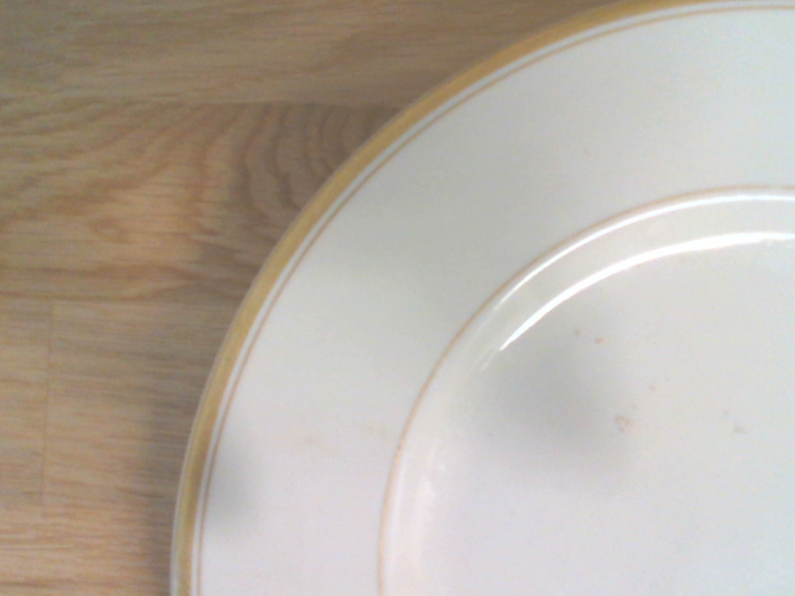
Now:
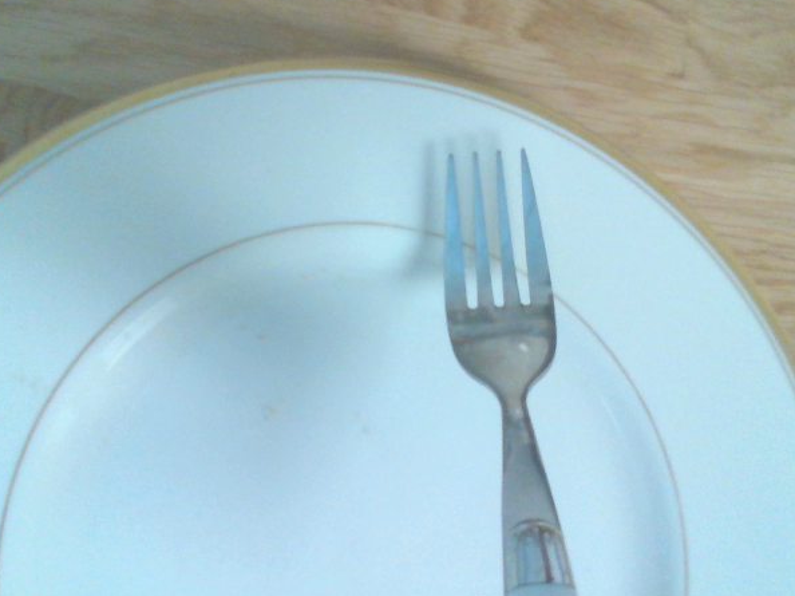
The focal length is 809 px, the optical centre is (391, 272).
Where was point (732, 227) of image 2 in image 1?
out of view
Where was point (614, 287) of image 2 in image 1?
out of view
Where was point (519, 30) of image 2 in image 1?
out of view
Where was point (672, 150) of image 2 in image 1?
out of view
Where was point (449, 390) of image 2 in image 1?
out of view
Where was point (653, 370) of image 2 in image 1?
out of view
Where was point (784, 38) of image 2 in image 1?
out of view
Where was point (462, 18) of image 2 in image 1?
out of view
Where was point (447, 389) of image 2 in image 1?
out of view
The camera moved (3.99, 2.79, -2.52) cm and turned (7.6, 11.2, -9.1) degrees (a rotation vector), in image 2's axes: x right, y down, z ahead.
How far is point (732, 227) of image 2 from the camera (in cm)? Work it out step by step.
Match in image 1: out of view, so can't triangulate
Depth ~ 24.8 cm
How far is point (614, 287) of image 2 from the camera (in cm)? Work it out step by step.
Match in image 1: out of view, so can't triangulate
Depth ~ 21.7 cm
